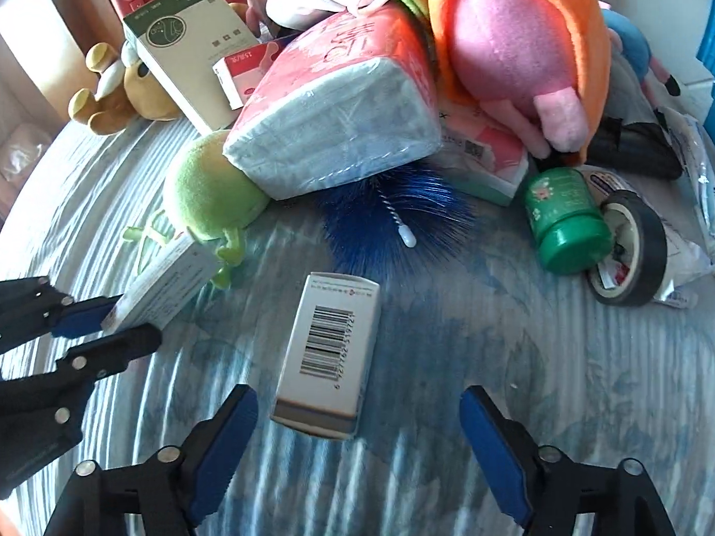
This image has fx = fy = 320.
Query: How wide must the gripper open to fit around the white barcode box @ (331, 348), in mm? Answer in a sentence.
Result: The physical width of the white barcode box @ (331, 348) comes out to 30 mm.
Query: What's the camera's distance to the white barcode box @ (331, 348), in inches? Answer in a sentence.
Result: The distance between the lens and the white barcode box @ (331, 348) is 4.4 in.
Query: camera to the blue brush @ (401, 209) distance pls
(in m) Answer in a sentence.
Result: Looking through the camera, the blue brush @ (401, 209) is about 0.129 m away.
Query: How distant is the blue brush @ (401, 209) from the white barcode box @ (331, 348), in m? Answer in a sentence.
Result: The white barcode box @ (331, 348) and the blue brush @ (401, 209) are 0.064 m apart.
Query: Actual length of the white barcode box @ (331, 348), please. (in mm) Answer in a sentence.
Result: The length of the white barcode box @ (331, 348) is about 60 mm.
